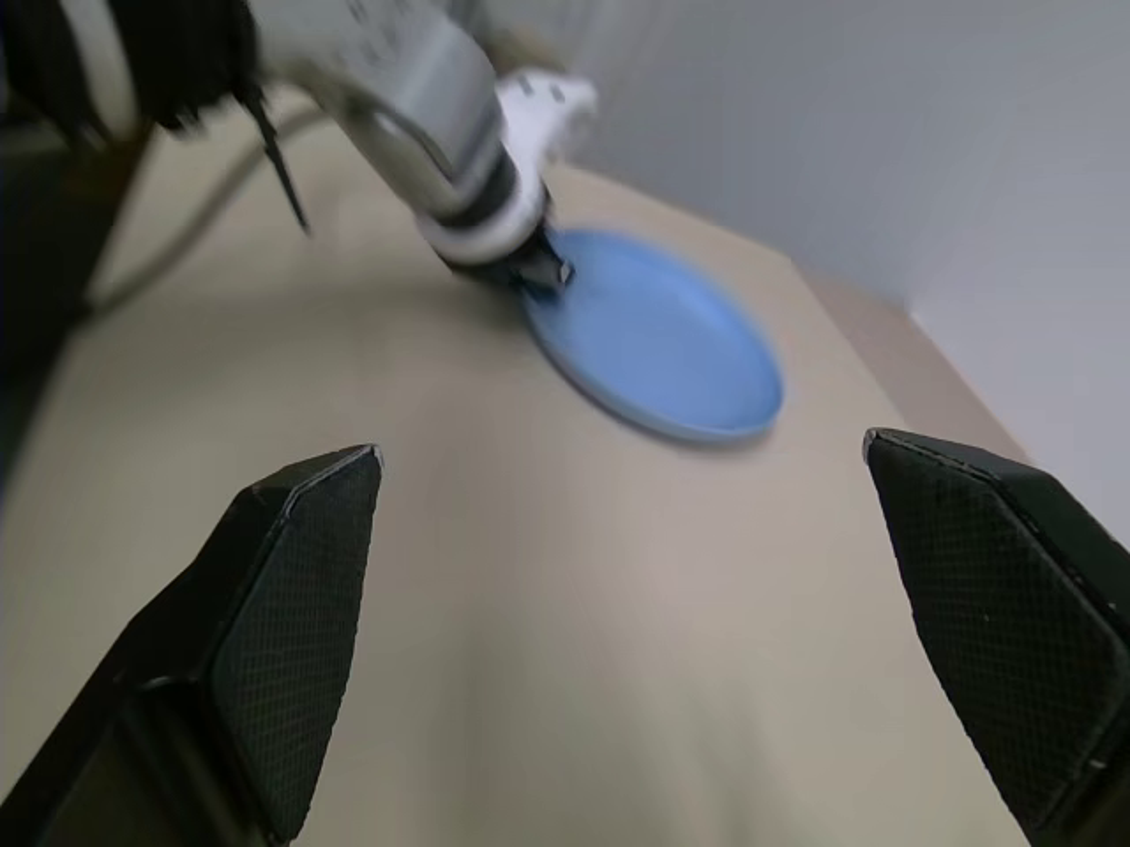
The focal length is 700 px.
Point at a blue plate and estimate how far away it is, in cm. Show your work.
Position in the image: (641, 334)
Edge pixels: (564, 293), (779, 408)
Size in the image = sqrt((779 - 564)^2 + (408 - 293)^2) = 244 px
True size ≈ 15.3 cm
Depth = focal length * true size / size in the image = 700 * 15.3 / 244 = 43.9 cm
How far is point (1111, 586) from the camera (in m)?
0.060
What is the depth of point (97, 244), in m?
0.306
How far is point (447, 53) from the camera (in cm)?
25.3
